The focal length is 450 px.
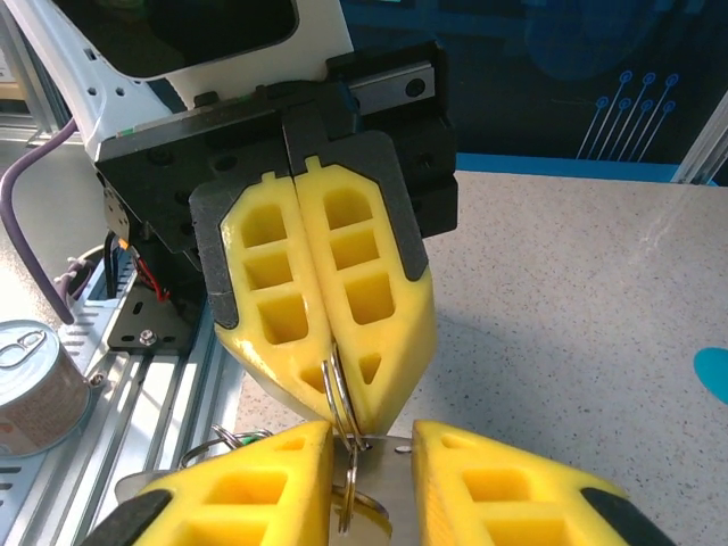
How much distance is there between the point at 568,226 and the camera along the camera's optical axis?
1.907ft

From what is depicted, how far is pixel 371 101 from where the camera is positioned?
0.432 ft

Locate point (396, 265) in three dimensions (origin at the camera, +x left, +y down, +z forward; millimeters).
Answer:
(-7, -3, 102)

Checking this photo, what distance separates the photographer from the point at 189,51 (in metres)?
0.10

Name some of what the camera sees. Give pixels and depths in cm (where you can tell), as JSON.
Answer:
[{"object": "tin can", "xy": [35, 388], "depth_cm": 28.4}, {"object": "ring", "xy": [352, 420]}]

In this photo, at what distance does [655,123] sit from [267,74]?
0.79 metres

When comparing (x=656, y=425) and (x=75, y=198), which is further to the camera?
(x=75, y=198)

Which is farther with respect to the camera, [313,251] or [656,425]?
[656,425]

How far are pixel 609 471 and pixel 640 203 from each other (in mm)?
449

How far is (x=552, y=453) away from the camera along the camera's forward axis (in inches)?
13.81

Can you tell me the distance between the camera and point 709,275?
0.53 metres

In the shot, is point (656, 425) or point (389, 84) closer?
point (389, 84)

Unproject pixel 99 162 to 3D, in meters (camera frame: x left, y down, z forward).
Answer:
(0.071, -0.031, 0.117)

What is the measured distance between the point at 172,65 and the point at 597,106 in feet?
2.42

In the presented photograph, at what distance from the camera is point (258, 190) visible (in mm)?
110

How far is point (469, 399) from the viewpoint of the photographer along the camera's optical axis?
1.249 ft

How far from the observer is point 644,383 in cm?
40.8

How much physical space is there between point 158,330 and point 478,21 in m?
0.55
